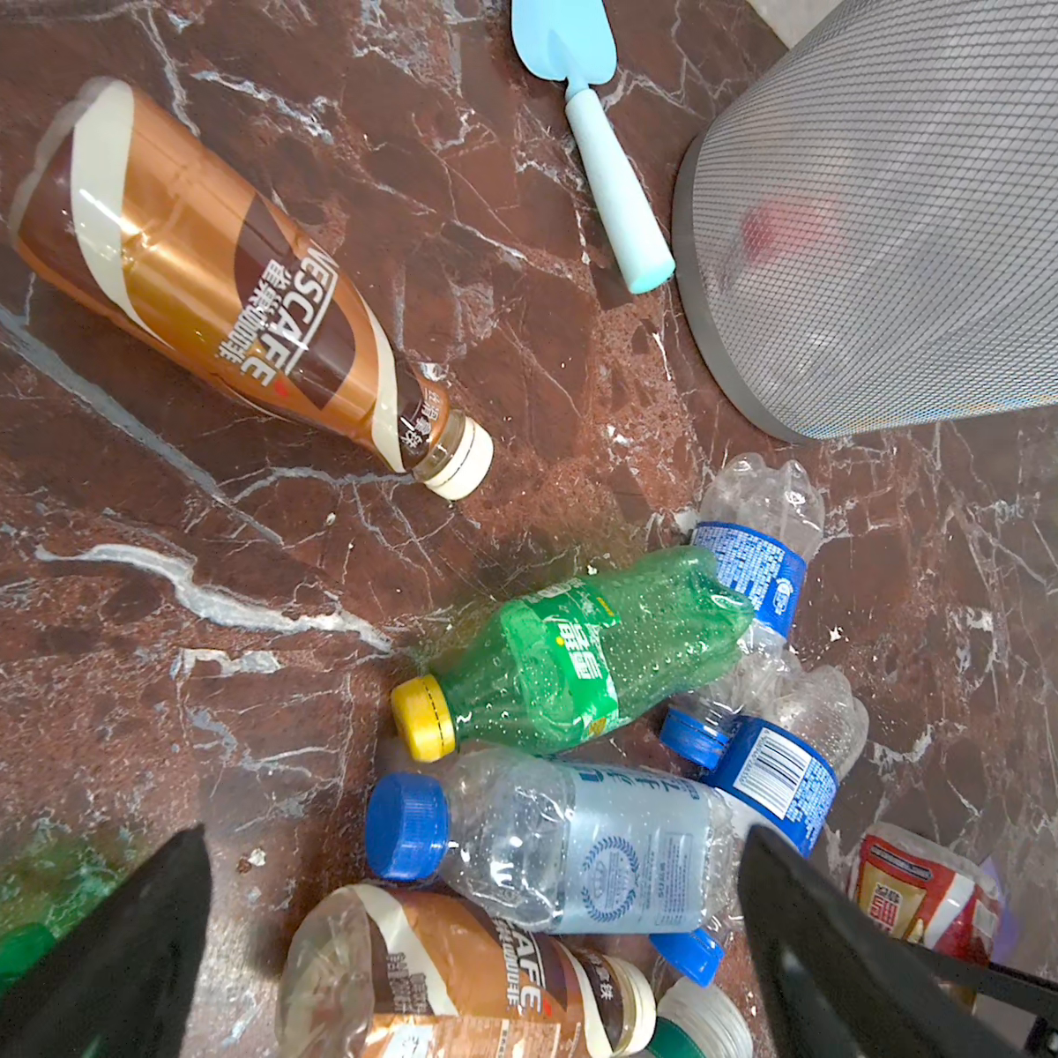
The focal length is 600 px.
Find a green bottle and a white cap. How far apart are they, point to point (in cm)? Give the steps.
Green bottle: pixel (584, 651), depth ≈ 23.1 cm
White cap: pixel (461, 475), depth ≈ 24.1 cm
Gap in the image plane ≈ 8.1 cm
Depth gap = 24.1 - 23.1 = 1.0 cm
Total distance = √(gap in the image plane² + depth gap²) = √(8.1² + 1.0²) = 8.2 cm
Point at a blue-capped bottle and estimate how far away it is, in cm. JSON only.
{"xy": [573, 846], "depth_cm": 22.0}
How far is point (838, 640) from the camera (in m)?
0.411
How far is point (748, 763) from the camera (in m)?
0.295
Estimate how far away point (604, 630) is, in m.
0.235
